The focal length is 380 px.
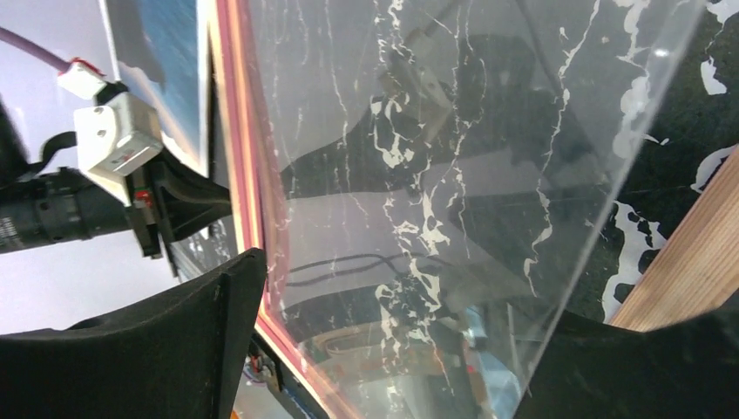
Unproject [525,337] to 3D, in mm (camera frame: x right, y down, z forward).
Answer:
(30, 24, 72)

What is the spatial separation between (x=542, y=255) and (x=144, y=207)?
282 mm

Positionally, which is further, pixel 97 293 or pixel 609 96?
pixel 97 293

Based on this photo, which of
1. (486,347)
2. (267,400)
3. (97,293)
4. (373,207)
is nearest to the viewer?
(486,347)

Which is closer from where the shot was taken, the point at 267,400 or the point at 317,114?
the point at 317,114

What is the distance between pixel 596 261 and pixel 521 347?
0.355 feet

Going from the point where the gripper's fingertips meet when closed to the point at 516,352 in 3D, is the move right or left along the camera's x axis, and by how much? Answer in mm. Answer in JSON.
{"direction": "right", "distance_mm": 37}

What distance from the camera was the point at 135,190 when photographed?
0.918ft

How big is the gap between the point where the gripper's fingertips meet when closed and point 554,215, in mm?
92

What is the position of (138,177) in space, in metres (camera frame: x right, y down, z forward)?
(-0.172, -0.027, 0.279)

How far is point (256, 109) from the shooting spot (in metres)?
0.320

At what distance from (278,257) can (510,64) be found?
30.2 centimetres

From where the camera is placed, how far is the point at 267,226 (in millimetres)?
383

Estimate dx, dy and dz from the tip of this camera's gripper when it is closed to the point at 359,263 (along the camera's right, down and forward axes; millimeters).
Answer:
(0, 20, 139)

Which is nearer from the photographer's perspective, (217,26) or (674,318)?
(674,318)

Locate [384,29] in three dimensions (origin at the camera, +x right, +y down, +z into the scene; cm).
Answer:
(0.8, -9.5, 19.5)

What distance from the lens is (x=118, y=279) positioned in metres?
0.740

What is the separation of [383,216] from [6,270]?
2.323ft

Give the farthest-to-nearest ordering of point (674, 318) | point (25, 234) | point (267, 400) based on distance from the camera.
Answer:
point (267, 400) → point (25, 234) → point (674, 318)

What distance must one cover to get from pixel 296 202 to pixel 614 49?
24.9 centimetres

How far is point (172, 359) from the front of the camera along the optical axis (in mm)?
79

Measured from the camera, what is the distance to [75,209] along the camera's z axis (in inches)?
11.32

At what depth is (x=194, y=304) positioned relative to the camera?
3.53 inches

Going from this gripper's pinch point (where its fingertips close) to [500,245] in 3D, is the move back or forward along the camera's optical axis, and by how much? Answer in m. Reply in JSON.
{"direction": "forward", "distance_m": 0.041}

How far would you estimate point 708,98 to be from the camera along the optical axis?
0.381ft

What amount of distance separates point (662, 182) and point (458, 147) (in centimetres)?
8.5

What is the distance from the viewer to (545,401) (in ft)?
0.219
